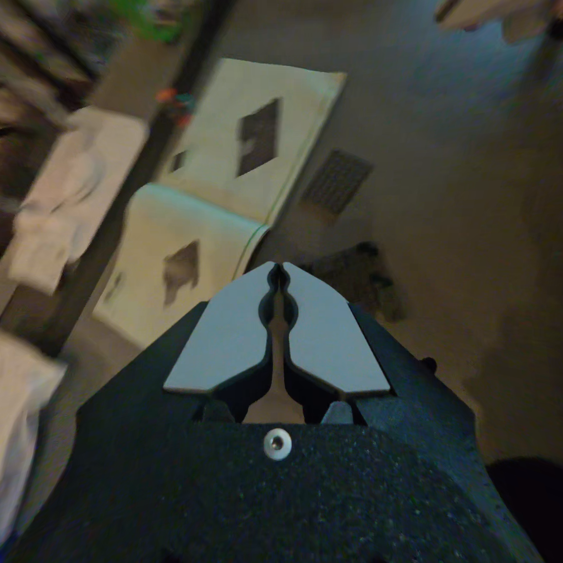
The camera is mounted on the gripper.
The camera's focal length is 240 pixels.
* **depth to the point at (526, 155):** 214 millimetres.
* **depth to the point at (546, 525):** 158 millimetres.
* **depth to the point at (256, 459):** 47 millimetres.
* **depth to the point at (298, 327):** 83 millimetres.
